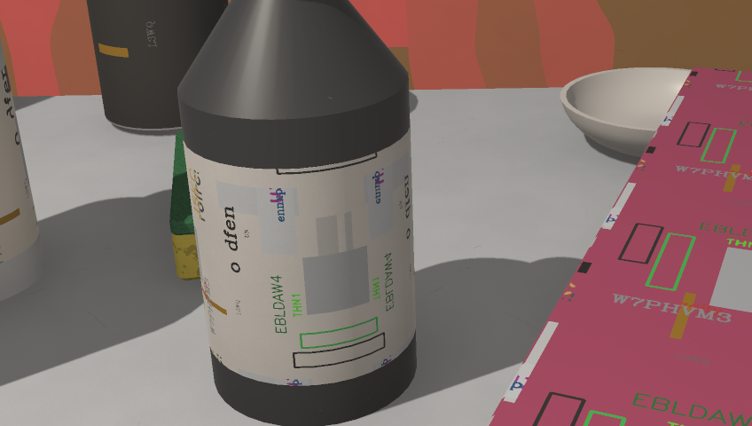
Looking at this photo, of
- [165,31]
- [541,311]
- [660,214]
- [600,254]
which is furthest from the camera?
[165,31]

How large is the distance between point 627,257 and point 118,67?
0.338 meters

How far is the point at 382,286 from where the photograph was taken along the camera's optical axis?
0.297 metres

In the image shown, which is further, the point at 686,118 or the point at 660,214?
the point at 686,118

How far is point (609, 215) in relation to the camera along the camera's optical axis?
0.979 feet

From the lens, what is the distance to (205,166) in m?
0.282

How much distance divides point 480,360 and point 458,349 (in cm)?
1.0

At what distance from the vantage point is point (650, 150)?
0.343 metres

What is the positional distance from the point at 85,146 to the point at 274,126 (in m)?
0.295

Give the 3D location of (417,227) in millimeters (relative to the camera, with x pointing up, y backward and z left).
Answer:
(-6, -429, -17)

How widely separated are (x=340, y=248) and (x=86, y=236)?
0.188 m

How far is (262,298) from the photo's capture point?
29.0 centimetres

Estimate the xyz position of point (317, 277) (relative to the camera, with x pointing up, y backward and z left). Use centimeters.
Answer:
(-1.8, -28.6, 1.6)

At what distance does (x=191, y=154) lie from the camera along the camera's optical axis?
28.7cm

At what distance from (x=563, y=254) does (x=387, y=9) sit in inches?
17.86

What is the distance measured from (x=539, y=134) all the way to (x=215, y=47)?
0.275 metres

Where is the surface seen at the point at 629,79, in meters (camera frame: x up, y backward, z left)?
(0.070, -0.537, -0.134)

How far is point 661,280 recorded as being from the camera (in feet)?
0.860

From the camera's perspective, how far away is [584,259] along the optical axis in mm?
274

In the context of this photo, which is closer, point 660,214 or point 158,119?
point 660,214

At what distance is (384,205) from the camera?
0.288 metres

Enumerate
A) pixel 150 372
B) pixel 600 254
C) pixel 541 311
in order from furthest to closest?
pixel 541 311
pixel 150 372
pixel 600 254

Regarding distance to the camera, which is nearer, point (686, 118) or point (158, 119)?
point (686, 118)
